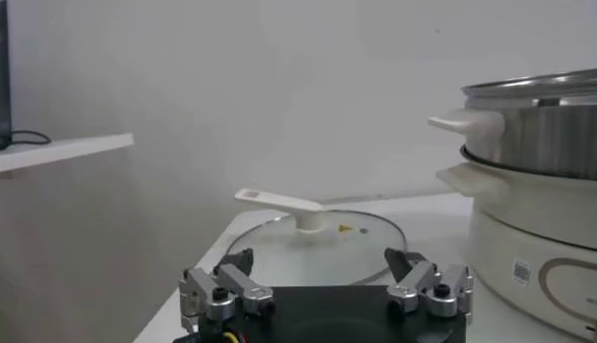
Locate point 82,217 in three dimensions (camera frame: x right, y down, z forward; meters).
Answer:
(-0.593, 0.126, 0.918)

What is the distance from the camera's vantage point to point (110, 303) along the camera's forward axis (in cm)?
96.3

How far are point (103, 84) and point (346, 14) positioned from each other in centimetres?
60.2

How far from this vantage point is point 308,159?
2.524 feet

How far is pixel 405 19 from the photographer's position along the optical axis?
0.676m

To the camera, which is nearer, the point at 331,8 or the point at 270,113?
the point at 331,8

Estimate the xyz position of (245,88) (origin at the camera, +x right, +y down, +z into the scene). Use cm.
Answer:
(-11.9, -18.7, 76.2)

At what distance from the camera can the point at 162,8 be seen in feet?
2.491

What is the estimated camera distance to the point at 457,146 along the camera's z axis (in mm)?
705

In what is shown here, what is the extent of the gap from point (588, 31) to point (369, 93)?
1.357 feet

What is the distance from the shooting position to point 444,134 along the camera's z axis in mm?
705

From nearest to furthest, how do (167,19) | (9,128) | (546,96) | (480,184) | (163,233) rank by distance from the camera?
(546,96)
(480,184)
(9,128)
(167,19)
(163,233)

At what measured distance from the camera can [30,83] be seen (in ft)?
2.825

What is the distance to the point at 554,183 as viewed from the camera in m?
0.261

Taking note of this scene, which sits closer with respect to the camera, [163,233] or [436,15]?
[436,15]

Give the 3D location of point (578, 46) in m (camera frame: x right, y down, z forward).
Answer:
(0.532, -0.237, 0.634)

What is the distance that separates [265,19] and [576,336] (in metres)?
0.712

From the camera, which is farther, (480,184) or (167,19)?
(167,19)

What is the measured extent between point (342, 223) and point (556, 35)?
54.5 cm

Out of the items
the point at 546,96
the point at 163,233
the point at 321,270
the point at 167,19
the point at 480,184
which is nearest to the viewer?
the point at 546,96

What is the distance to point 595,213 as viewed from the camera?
0.244 meters

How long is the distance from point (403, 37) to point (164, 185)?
655 mm

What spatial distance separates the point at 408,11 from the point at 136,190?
76.3 cm
